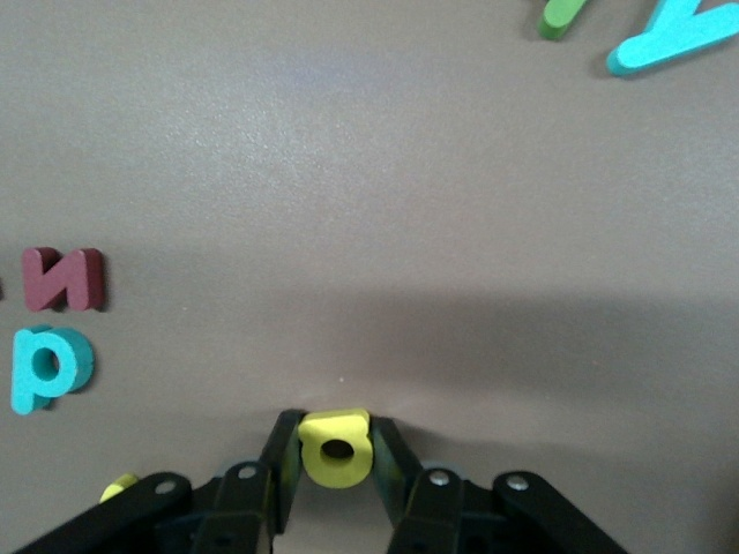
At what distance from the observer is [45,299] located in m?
0.154

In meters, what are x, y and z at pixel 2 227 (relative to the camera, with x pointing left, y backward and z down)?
(0.134, -0.160, -0.018)

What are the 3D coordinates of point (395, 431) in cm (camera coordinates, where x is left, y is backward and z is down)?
(-0.7, -14.4, 4.9)

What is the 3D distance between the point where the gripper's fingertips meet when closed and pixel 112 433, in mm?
86

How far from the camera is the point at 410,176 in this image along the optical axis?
0.477ft

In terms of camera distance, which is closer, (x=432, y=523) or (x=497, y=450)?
(x=432, y=523)

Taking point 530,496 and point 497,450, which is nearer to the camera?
point 530,496

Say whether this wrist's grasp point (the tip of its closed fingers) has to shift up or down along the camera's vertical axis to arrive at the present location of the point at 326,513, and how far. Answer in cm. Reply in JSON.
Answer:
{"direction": "down", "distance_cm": 2.5}

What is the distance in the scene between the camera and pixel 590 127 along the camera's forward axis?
0.455 feet

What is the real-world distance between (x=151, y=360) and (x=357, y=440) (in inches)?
3.12

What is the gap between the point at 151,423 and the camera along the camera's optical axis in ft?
0.533

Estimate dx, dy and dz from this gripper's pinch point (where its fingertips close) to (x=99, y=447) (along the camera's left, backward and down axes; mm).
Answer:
(91, -2, 3)

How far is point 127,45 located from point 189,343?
104 mm

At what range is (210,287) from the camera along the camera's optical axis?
0.155 m

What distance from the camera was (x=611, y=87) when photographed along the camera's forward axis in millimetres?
137

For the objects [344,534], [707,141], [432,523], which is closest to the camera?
[432,523]

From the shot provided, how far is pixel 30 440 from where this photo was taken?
16.8cm

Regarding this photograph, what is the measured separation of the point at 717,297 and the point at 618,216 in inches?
1.60

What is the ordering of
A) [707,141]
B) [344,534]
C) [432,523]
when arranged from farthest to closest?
[344,534] → [707,141] → [432,523]

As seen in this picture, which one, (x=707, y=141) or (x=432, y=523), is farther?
(x=707, y=141)

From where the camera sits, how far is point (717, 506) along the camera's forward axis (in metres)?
0.147

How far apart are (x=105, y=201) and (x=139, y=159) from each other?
1.9cm

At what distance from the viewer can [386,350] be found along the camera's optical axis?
152mm

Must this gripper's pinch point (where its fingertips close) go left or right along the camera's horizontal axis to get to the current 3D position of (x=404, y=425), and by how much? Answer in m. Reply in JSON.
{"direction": "right", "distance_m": 0.022}

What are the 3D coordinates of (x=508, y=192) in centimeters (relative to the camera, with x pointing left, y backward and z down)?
(-4.4, -14.3, -2.8)

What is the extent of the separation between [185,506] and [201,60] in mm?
135

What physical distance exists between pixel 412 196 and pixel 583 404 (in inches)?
3.51
